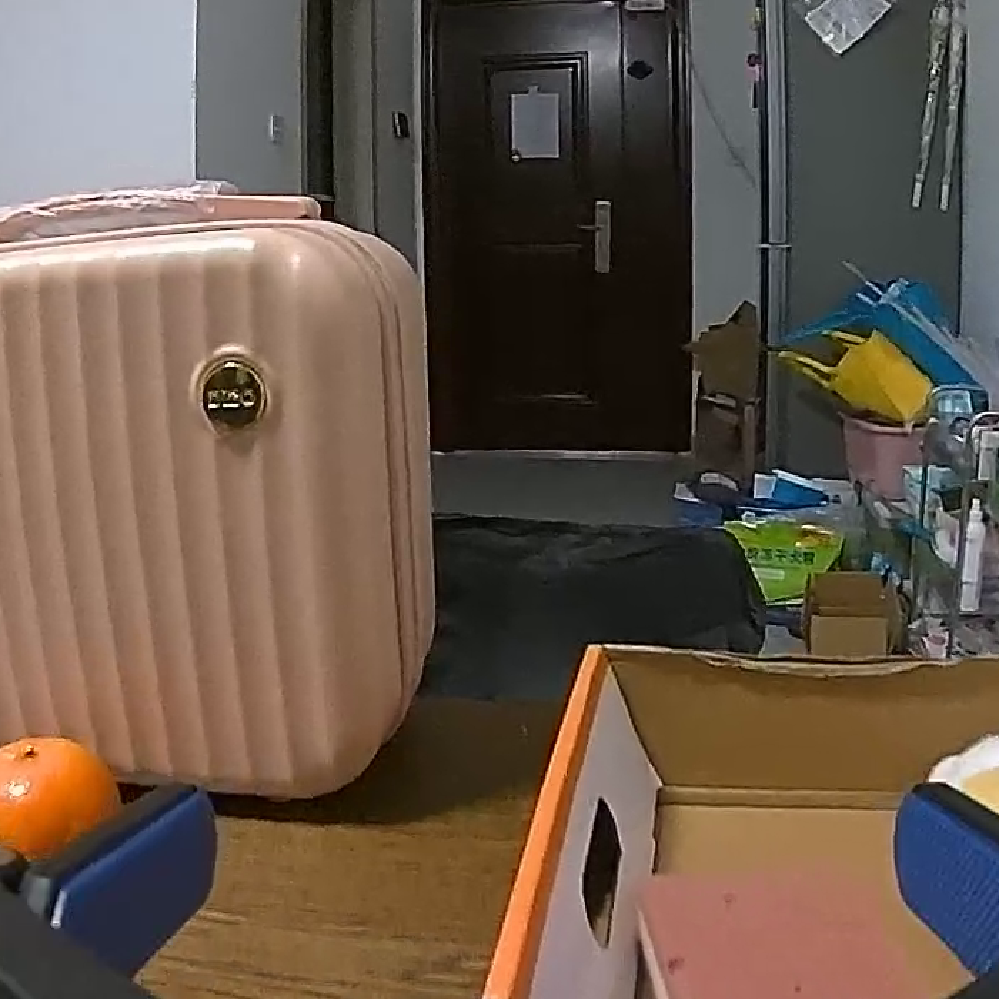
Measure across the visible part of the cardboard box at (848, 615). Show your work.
Physical size ≈ 19.7 cm
Edges: (805, 615), (901, 615)
Apparent size = 901 - 805 = 96 px
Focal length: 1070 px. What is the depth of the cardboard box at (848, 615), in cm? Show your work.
Depth = focal length × physical size / apparent size = 1070 × 19.7 / 96 = 219.6 cm
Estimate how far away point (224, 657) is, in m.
0.404
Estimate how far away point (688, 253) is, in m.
4.606
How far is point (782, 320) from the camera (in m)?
2.870
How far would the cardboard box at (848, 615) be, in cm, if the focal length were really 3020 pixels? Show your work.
Depth = focal length × physical size / apparent size = 3020 × 19.7 / 96 = 619.7 cm
